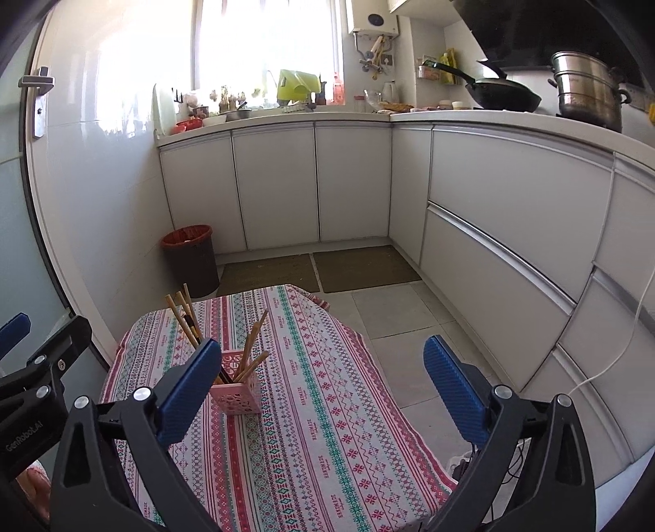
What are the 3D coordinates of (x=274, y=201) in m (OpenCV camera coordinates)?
(-0.248, -0.353, 1.236)

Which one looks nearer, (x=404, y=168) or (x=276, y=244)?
(x=404, y=168)

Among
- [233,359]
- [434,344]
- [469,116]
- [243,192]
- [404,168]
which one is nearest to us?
[434,344]

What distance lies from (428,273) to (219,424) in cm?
97.0

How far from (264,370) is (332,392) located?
14.4 cm

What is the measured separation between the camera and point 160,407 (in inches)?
2.38

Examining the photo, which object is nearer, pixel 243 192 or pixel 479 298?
pixel 479 298

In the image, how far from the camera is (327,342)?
53.4cm

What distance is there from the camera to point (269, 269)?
1322 millimetres

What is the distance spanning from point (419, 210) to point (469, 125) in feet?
1.587

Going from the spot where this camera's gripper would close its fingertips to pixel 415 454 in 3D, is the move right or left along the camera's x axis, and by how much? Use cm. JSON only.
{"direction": "right", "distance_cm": 14.5}

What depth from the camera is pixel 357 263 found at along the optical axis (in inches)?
52.84

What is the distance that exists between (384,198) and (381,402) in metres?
1.140

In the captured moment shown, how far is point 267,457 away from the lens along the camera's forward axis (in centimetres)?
30.9

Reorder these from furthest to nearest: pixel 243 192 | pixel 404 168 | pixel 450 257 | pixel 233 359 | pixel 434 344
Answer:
pixel 243 192 → pixel 404 168 → pixel 450 257 → pixel 233 359 → pixel 434 344

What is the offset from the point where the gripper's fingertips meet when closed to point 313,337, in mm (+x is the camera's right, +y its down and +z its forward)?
(-23, 113, 417)

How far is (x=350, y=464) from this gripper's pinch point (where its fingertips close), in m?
0.311

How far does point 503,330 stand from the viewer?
589 millimetres

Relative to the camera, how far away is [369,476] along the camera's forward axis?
27.6 centimetres

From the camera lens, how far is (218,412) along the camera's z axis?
0.379 metres

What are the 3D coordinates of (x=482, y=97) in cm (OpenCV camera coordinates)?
(61.1, -66.6, 65.3)

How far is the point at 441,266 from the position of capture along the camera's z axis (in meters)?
0.925

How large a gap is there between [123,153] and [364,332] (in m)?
1.182

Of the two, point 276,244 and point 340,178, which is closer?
point 340,178

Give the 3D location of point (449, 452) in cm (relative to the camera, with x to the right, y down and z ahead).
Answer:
(33.3, 48.1, 47.3)

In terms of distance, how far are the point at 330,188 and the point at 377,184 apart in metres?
0.252

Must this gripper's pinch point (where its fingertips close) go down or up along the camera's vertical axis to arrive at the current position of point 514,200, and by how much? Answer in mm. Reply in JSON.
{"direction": "up", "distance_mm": 219}
